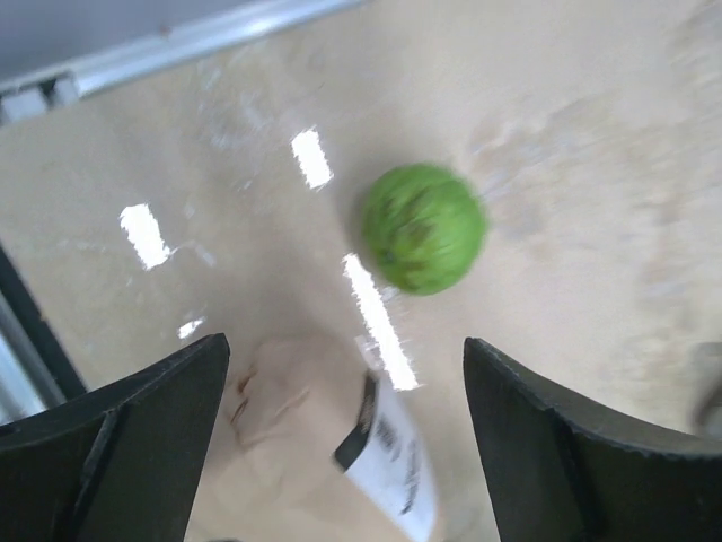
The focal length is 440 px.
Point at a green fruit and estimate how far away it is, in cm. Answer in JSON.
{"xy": [424, 220], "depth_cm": 21.9}
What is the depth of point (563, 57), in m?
0.305
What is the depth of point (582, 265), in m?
0.328
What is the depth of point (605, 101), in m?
0.317
